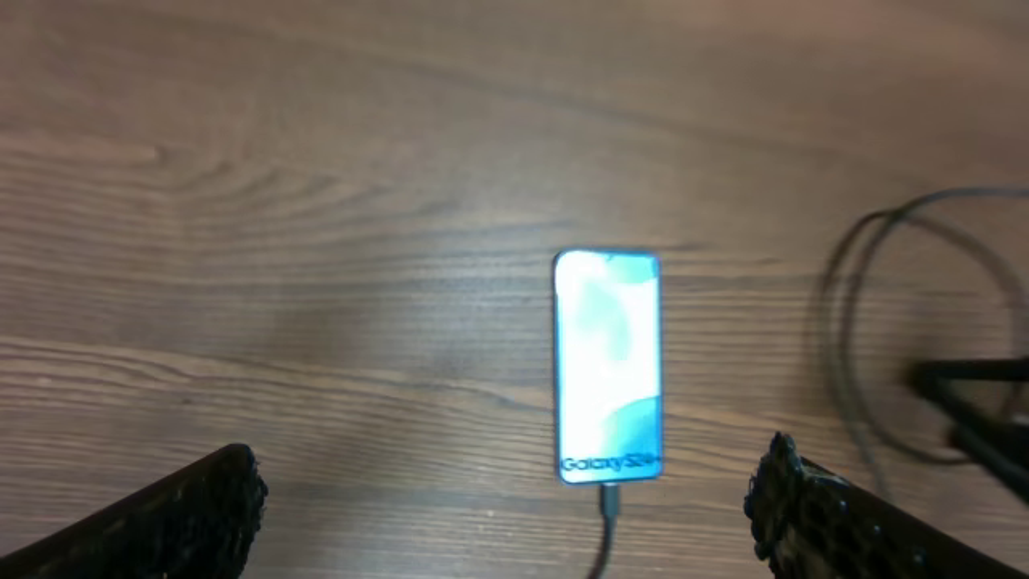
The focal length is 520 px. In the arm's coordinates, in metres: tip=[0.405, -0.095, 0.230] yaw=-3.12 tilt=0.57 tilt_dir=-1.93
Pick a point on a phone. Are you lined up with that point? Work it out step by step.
Phone: pixel (605, 280)
Going straight down, the gripper lands at: (425, 367)
Offset right in the picture ≈ 0.121 m
Offset up in the picture ≈ 0.059 m
Picture right, in the arm's axes = (cos(yaw), sin(yaw)) = (cos(-3.12), sin(-3.12)) = (-1.000, -0.022)
Picture up, in the arm's axes = (-sin(yaw), cos(yaw)) = (0.022, -1.000)
Move = offset right × picture right + offset up × picture up = 0.121 × (-1.000, -0.022) + 0.059 × (0.022, -1.000) = (-0.120, -0.062) m
Goal = tip + move = (0.405, -0.095) + (-0.120, -0.062) = (0.285, -0.157) m
Length of the move = √((-0.120)² + (-0.062)²) = 0.135 m
Lined up (within 0.02 m)? 0.135 ≥ 0.02, so no
